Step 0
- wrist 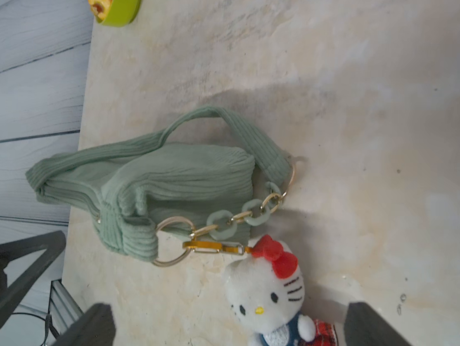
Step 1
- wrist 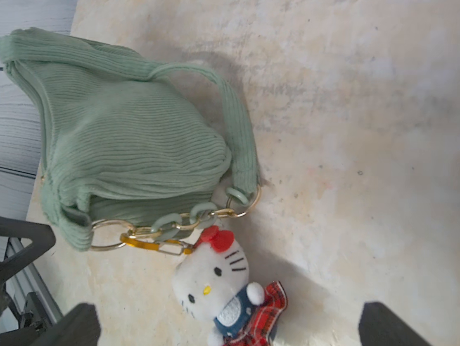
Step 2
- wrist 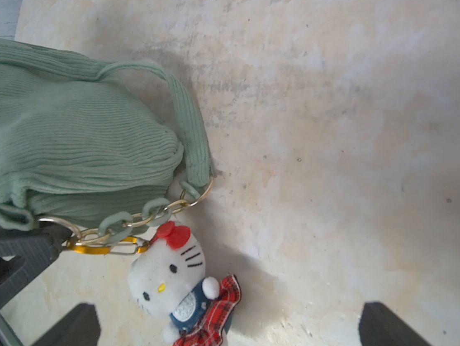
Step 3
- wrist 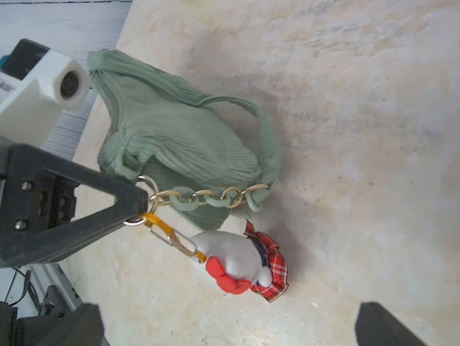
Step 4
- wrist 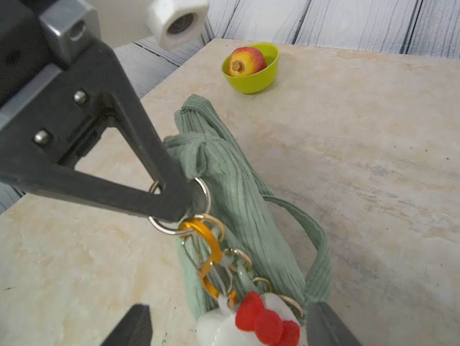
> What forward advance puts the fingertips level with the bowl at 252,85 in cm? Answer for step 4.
~40.8 cm
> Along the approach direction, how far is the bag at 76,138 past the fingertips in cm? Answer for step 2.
~9.8 cm
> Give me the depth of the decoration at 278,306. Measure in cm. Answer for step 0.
~17.2 cm
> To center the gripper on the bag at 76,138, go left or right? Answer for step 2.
Left
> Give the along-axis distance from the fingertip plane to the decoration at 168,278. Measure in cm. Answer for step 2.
~5.9 cm
